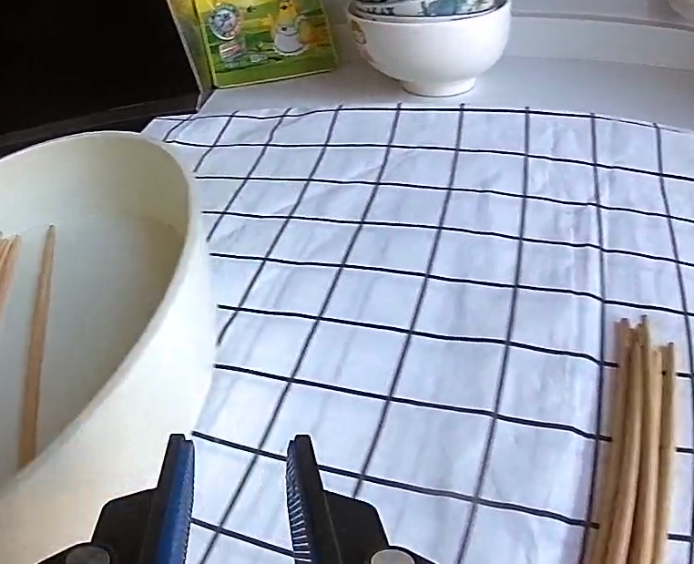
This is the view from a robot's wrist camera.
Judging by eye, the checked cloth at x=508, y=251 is 30 centimetres from the camera.
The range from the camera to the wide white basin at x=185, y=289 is 20 centimetres.
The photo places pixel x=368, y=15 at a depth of 40 centimetres.
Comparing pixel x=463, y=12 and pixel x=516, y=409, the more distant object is pixel x=463, y=12.
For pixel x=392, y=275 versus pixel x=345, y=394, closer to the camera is pixel x=345, y=394.
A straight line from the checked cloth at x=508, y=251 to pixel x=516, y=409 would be 10 centimetres long.
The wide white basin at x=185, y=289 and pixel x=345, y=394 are 9 centimetres apart.
